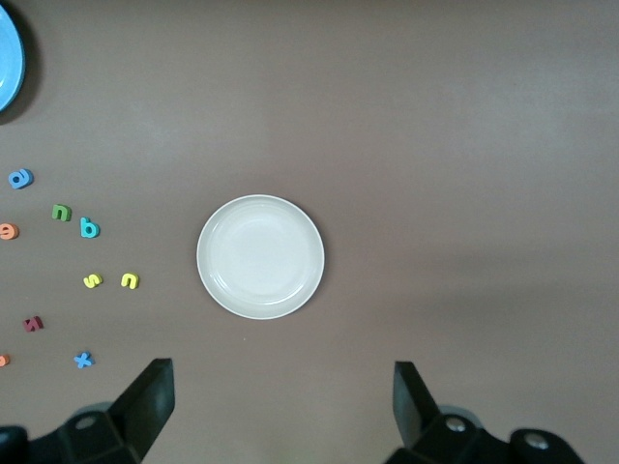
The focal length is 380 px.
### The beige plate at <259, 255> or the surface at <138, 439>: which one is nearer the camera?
The surface at <138, 439> is closer.

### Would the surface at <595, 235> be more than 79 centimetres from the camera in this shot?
no

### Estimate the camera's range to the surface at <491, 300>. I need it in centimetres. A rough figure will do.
Looks like 61 centimetres.

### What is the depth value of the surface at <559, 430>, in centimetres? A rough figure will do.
The camera is 65 centimetres from the surface at <559, 430>.

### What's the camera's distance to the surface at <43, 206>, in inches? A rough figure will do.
The surface at <43, 206> sits about 24 inches away.

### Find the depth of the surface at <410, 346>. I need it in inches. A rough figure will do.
Looks like 25 inches.

